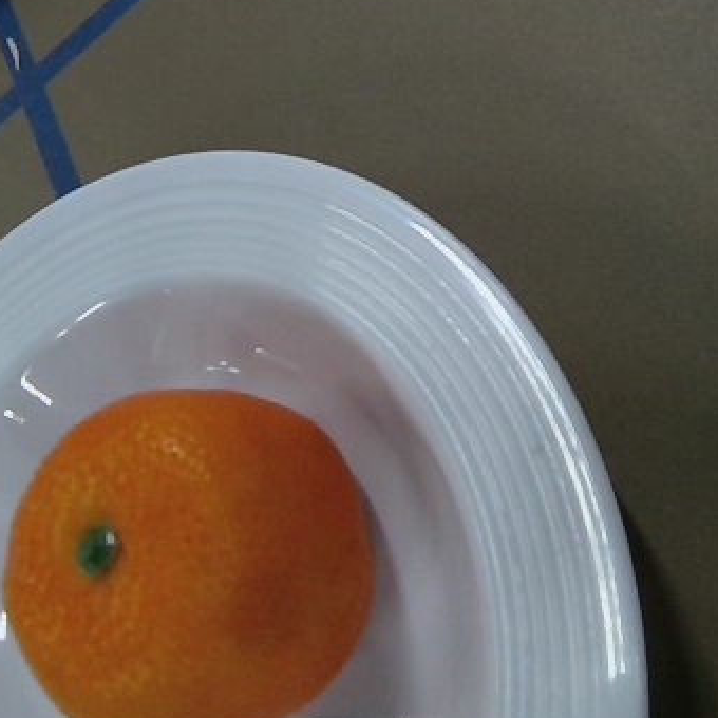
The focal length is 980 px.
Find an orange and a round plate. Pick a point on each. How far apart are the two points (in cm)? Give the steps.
Orange: at (191, 556), depth ≈ 16.9 cm
Round plate: at (271, 275), depth ≈ 20.3 cm
Difference in the image plane ≈ 4.8 cm
Depth difference = 20.3 − 16.9 = 3.4 cm
Distance = √(difference in the image plane² + depth difference²) = √(4.8² + 3.4²) = 5.9 cm
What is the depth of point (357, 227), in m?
0.196
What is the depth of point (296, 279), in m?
0.199
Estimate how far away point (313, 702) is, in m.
0.198
